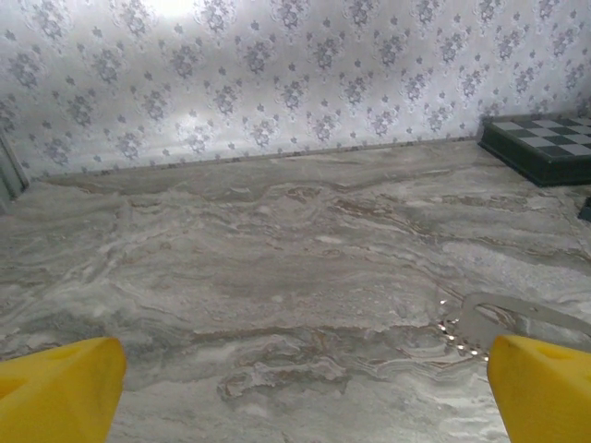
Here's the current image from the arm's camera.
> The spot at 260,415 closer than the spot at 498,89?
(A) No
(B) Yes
(B) Yes
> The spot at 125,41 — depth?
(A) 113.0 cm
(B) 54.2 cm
(B) 54.2 cm
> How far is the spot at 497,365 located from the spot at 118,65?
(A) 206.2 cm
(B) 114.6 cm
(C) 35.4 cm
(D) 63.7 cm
(D) 63.7 cm
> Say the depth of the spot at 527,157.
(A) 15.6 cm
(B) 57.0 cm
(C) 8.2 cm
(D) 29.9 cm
(B) 57.0 cm
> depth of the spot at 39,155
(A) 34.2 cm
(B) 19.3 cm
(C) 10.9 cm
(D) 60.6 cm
(D) 60.6 cm
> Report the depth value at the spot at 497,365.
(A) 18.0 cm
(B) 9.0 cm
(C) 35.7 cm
(B) 9.0 cm
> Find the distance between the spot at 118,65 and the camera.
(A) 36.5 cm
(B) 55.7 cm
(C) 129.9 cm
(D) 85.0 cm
(B) 55.7 cm
